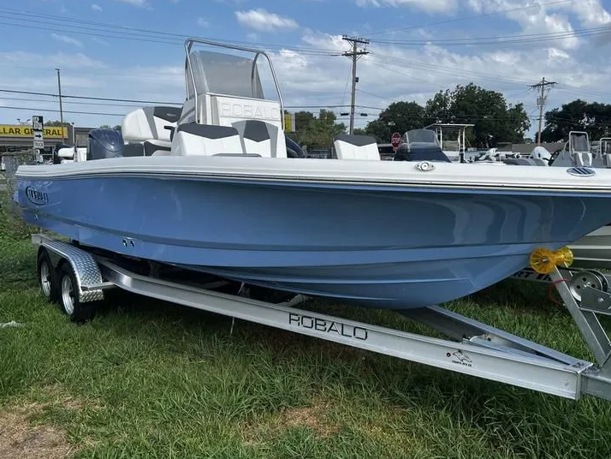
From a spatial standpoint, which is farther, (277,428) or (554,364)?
(277,428)

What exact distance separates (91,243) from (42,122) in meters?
5.97

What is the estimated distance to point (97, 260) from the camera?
460 cm

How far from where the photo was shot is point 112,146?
482 centimetres

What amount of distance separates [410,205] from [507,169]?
17.6 inches

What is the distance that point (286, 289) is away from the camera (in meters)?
3.32

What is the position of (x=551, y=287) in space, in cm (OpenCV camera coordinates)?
(213, 50, 466)

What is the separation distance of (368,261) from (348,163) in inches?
21.6

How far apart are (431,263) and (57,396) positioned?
2283 millimetres

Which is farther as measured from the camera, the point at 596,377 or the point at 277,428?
the point at 277,428

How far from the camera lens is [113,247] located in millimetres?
4055

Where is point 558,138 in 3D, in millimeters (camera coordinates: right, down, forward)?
(30090, -10843, 64241)

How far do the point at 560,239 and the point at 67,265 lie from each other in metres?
3.70

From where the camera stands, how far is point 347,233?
2.71 m

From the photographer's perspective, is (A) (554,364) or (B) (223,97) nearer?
(A) (554,364)

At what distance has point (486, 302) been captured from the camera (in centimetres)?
488

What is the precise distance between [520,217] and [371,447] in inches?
48.8

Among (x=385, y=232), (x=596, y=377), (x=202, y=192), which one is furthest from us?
(x=202, y=192)

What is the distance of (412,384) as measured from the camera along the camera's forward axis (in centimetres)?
305

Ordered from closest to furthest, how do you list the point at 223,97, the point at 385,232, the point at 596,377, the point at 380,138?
the point at 596,377 → the point at 385,232 → the point at 223,97 → the point at 380,138

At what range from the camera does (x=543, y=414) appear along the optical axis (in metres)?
2.63

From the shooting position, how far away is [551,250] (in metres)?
2.39

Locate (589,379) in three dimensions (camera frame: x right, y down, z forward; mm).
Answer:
(1118, 592, 2113)
